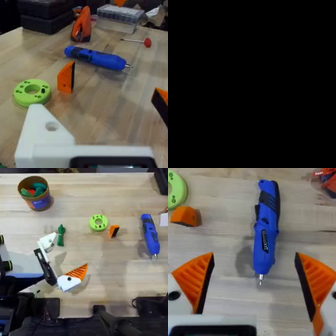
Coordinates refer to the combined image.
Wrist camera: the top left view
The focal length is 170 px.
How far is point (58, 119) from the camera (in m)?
0.368
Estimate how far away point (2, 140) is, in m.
0.321
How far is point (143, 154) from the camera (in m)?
0.099
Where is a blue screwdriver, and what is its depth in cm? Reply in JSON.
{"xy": [96, 57], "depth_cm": 52.6}
